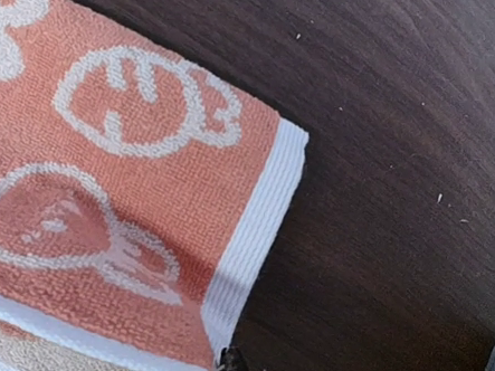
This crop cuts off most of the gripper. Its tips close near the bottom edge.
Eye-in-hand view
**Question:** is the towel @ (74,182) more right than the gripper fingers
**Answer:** No.

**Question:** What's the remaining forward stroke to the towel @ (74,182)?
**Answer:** Around 4.3cm.

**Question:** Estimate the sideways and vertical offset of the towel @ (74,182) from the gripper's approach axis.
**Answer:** 4.4cm to the left; 3.3cm up.

